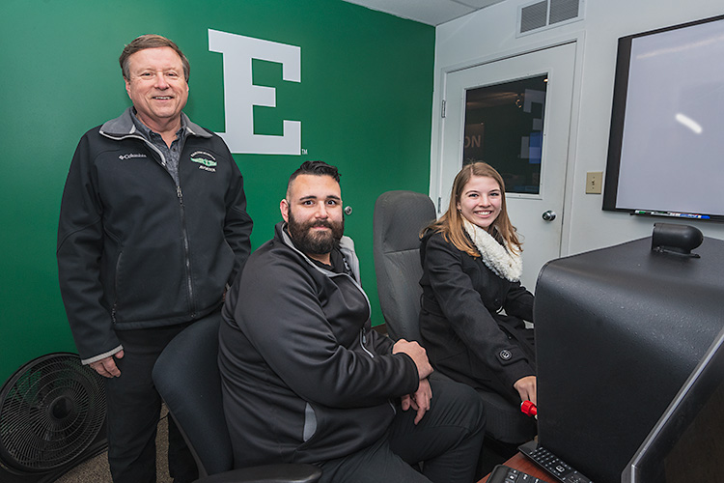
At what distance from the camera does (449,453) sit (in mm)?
1366

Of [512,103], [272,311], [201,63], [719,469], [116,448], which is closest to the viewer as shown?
[719,469]

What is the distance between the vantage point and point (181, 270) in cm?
152

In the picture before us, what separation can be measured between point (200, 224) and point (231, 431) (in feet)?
2.61

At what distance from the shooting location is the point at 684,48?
6.63 ft

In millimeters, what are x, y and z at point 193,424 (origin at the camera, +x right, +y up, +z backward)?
(-383, -416, -945)

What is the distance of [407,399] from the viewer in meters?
1.30

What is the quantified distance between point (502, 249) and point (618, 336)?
1.18 m

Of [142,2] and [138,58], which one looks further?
[142,2]

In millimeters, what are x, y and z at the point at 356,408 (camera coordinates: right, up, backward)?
(-15, -459, -1146)

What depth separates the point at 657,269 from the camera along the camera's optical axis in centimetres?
58

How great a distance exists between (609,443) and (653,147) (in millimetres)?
2113

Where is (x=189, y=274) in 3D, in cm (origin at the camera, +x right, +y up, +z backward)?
(-64, -12, -154)

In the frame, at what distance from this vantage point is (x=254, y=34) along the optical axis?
2.49m

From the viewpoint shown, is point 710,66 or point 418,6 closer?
point 710,66

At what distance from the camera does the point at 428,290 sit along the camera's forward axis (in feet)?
5.62

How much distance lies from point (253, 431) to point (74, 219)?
963mm

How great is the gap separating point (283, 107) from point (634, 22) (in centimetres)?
203

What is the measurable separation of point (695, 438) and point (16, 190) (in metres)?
2.44

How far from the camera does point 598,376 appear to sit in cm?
56

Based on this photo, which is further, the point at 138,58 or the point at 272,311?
the point at 138,58

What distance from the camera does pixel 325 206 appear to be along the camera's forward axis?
141 centimetres

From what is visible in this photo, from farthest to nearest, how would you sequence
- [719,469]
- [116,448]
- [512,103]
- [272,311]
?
1. [512,103]
2. [116,448]
3. [272,311]
4. [719,469]
